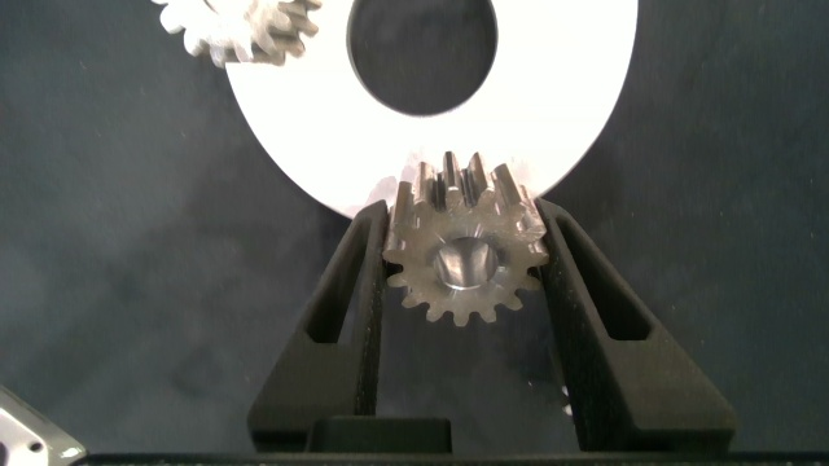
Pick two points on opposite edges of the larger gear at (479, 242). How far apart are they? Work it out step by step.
Actual size ≈ 3.9 cm
Opposite edges: (390, 225), (546, 255)
Size in pixels = sqrt((546 - 390)^2 + (255 - 225)^2) = 159 px
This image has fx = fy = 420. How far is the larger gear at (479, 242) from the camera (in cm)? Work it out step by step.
Distance from the camera = focal length * actual size / size in pixels = 420 * 3.9 / 159 = 10.3 cm
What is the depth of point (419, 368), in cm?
19.5
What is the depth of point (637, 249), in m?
0.165
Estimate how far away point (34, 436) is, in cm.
24.0
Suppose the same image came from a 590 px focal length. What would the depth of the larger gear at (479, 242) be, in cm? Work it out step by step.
Distance from the camera = focal length * actual size / size in pixels = 590 * 3.9 / 159 = 14.5 cm
